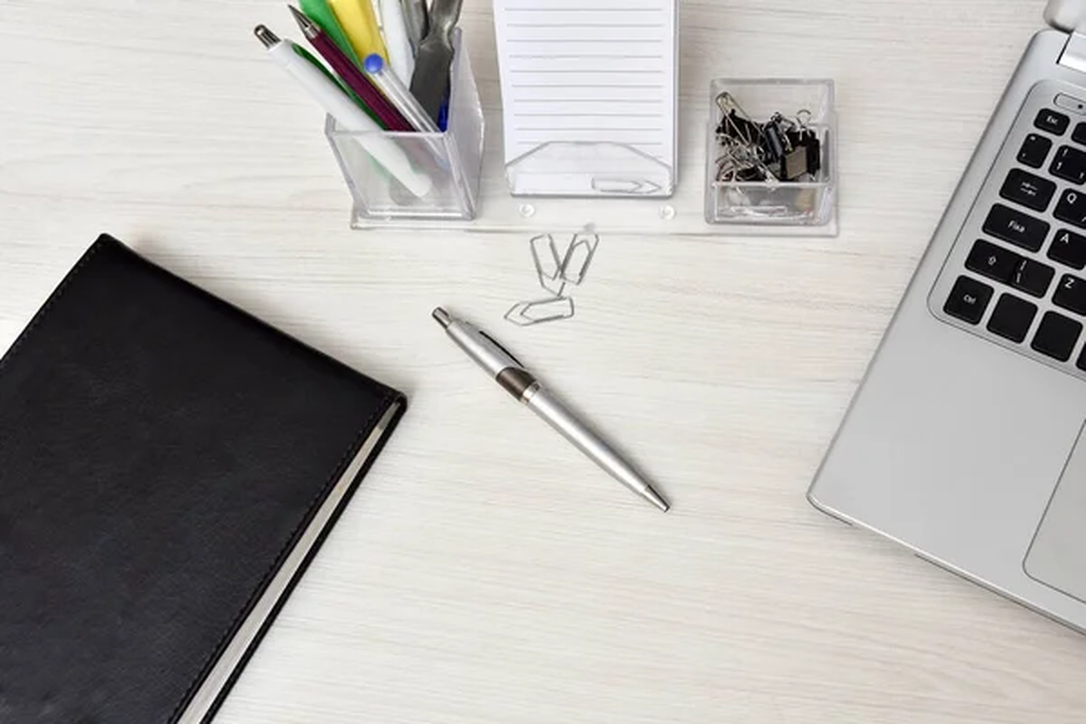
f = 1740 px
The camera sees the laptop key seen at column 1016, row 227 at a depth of 74.3 centimetres.
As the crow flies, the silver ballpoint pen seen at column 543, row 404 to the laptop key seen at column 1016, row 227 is 21.6 centimetres.
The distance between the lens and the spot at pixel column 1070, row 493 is 71.5 centimetres.
